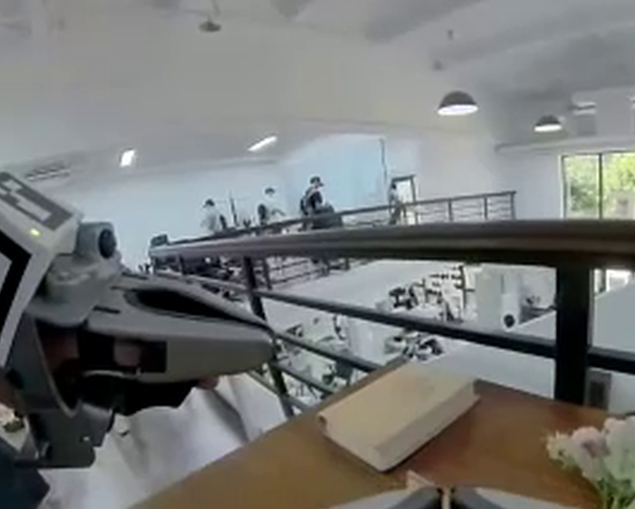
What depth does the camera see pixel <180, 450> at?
roughly 198cm
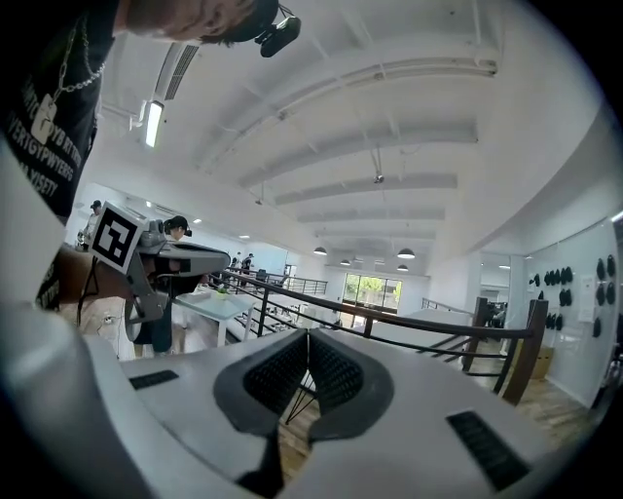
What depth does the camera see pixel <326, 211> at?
roughly 553cm
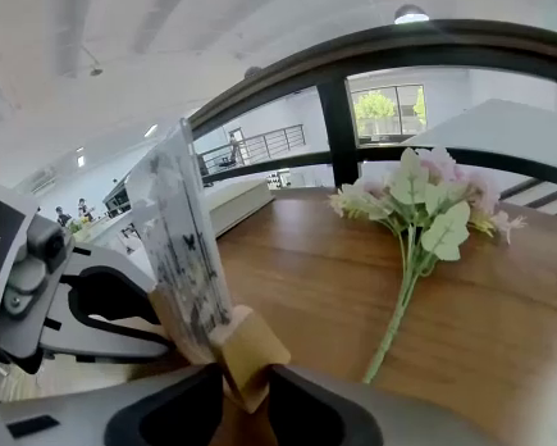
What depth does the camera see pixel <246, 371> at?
roughly 8cm
